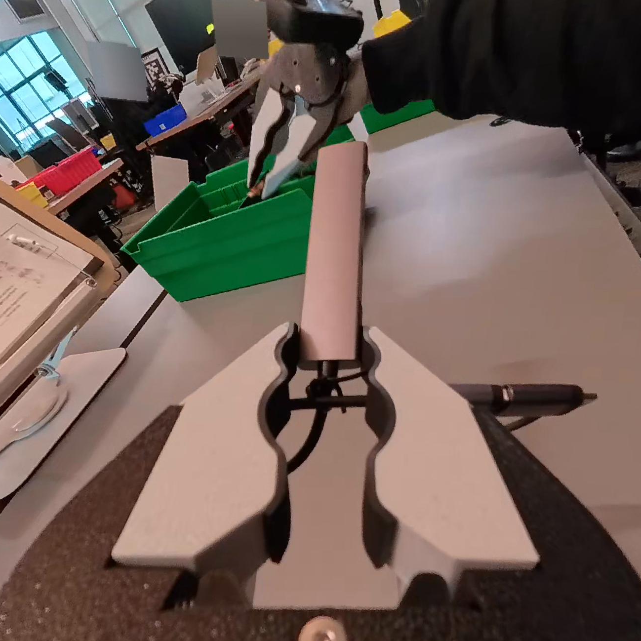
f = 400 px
- Estimate, in the real 3D scene, the distance from the spot at (387, 604) to the spot at (513, 160). (Unit: cm) Round it.
= 52
- Give me the depth of the spot at (513, 160). (Unit: cm) Round it.
= 52
- distance camera the spot at (172, 170)
(Unit: cm) Round it.
= 349
- Range to the spot at (64, 190) in cm? Round it.
= 211
